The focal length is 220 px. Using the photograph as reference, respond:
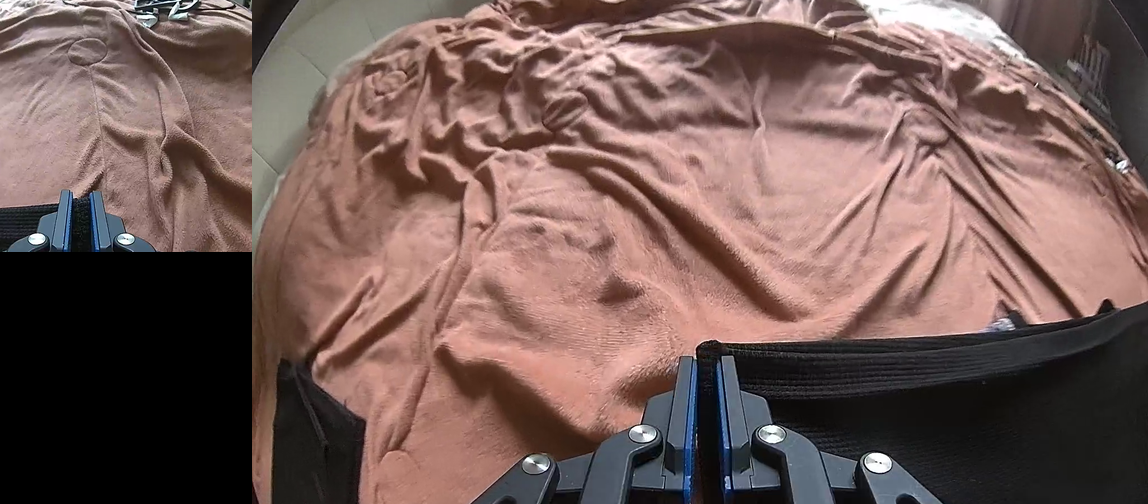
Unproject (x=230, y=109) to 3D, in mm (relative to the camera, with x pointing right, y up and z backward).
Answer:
(130, 21, -255)

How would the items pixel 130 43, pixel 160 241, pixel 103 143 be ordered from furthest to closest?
pixel 130 43
pixel 103 143
pixel 160 241

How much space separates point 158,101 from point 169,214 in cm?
13.6

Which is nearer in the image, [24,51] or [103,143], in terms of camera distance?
[103,143]

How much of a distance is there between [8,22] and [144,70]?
0.905ft

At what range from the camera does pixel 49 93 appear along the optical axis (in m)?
0.28

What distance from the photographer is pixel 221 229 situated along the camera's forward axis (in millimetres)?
166

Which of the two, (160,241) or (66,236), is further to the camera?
(160,241)

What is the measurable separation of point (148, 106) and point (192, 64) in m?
0.10

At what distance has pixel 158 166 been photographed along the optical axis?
21.2cm

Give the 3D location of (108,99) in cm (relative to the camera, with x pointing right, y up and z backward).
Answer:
(-2.0, 3.2, -26.7)

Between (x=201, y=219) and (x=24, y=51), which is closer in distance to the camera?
(x=201, y=219)

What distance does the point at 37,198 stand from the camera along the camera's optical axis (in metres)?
0.20

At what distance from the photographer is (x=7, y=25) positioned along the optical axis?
0.35 m

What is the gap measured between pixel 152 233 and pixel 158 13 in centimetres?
34.0

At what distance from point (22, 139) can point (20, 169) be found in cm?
3.9

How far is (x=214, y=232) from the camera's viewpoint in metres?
0.17

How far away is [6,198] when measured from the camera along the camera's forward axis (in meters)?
0.20

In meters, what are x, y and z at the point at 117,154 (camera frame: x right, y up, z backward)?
(-0.008, -0.029, -0.226)

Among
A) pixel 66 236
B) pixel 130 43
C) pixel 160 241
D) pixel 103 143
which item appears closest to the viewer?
pixel 66 236

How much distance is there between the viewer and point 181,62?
0.30m

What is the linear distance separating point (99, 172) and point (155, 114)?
9.3 centimetres

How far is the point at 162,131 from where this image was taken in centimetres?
23.9
